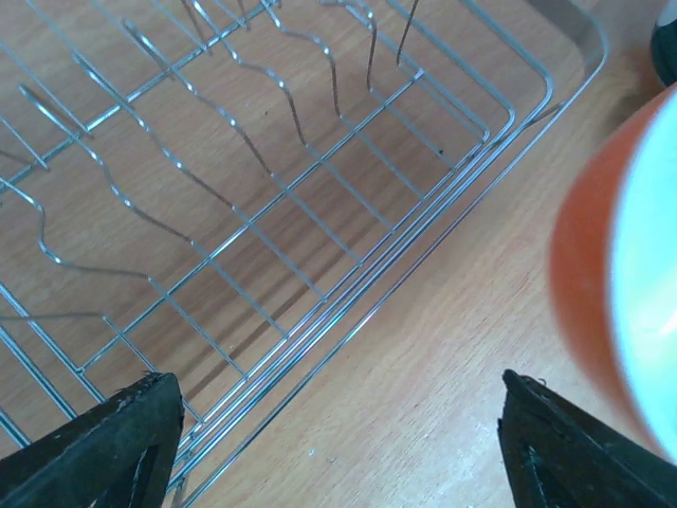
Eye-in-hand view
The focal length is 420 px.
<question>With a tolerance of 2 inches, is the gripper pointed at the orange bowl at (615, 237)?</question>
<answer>no</answer>
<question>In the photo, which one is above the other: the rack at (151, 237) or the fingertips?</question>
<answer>the rack at (151, 237)</answer>
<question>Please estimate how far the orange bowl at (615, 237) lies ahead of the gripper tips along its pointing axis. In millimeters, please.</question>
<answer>12 millimeters</answer>
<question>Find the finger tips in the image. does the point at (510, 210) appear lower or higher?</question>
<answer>higher</answer>
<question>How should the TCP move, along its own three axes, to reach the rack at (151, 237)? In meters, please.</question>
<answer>left by 0.117 meters, down by 0.033 meters, forward by 0.162 meters</answer>
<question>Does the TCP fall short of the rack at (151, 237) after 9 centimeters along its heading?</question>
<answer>yes</answer>
